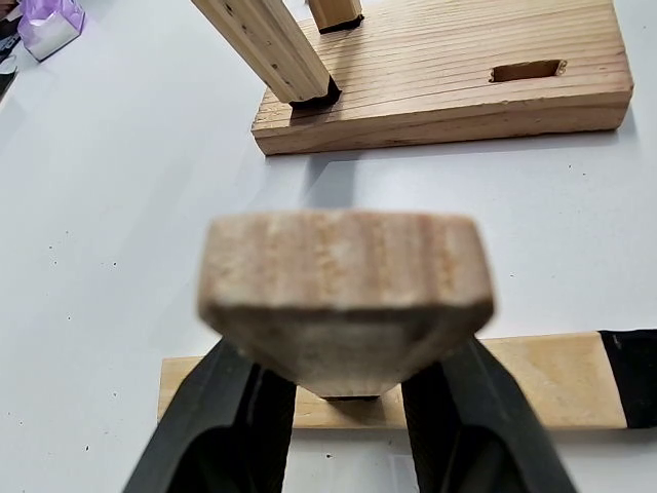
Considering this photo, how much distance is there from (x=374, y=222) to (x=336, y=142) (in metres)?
0.202

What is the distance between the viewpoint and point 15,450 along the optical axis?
0.678 ft

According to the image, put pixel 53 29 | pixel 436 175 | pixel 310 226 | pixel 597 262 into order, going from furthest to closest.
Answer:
pixel 53 29, pixel 436 175, pixel 597 262, pixel 310 226

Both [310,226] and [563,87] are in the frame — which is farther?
[563,87]

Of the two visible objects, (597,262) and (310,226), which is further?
(597,262)

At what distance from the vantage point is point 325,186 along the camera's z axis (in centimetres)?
23.0

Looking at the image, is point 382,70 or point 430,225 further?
point 382,70

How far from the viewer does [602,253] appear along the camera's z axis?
15.1cm

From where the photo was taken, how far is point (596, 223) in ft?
0.520

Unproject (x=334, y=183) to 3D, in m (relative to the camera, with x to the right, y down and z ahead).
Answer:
(-0.003, -0.061, 0.229)

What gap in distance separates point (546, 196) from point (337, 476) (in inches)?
7.03

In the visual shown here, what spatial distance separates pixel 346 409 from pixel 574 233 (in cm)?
14.4

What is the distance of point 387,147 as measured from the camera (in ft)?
0.743

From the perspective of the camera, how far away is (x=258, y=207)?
9.46 inches

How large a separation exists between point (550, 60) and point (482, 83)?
4.0 centimetres

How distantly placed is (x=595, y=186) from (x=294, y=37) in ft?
0.620

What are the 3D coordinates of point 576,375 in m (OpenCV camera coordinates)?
(0.097, 0.044, 0.127)

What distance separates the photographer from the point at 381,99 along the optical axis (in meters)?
0.216

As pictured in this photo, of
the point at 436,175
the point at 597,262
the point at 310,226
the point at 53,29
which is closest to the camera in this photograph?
the point at 310,226

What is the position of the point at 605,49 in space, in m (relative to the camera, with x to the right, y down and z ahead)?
(0.156, -0.127, 0.178)

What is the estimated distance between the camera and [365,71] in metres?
0.235

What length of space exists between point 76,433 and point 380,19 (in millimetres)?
378

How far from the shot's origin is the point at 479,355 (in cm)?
6.7
